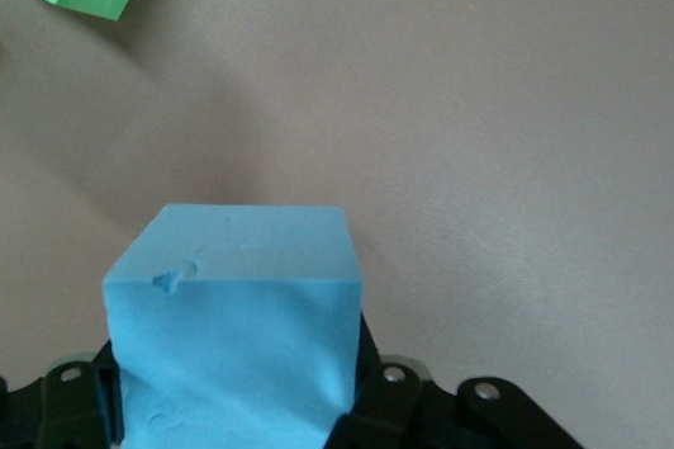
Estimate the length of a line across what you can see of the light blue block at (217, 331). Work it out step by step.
True span: about 5.8 cm
Endpoints: (110, 331), (357, 331)
Apparent span = 357 - 110 = 247 px
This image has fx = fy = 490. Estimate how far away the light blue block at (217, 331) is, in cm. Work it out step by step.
Distance from the camera = focal length * true span / apparent span = 490 * 5.8 / 247 = 11.5 cm
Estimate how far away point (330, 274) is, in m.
0.111
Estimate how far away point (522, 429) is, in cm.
9.3
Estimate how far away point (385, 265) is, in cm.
24.3
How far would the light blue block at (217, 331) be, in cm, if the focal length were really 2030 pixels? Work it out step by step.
Distance from the camera = focal length * true span / apparent span = 2030 * 5.8 / 247 = 47.7 cm
